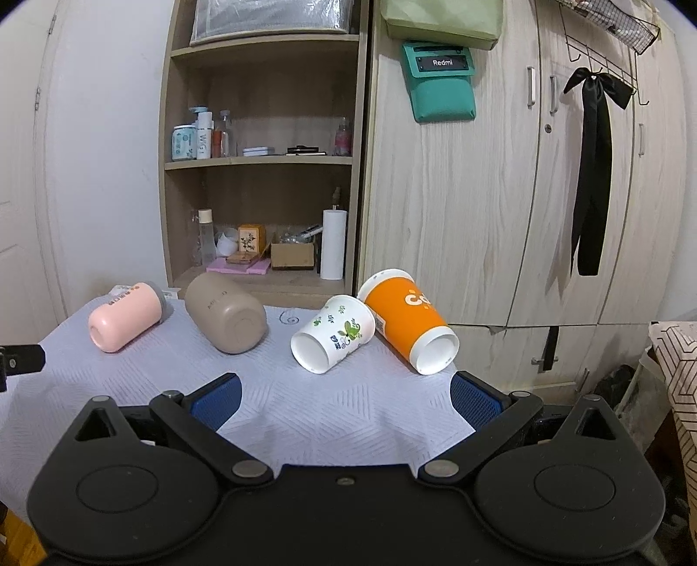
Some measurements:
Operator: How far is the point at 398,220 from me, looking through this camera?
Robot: 65.8 cm.
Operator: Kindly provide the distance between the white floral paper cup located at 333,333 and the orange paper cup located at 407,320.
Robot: 8.8 cm.
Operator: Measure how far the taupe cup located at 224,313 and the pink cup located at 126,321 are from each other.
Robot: 14.2 cm.
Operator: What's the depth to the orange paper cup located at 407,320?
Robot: 36.4 cm.
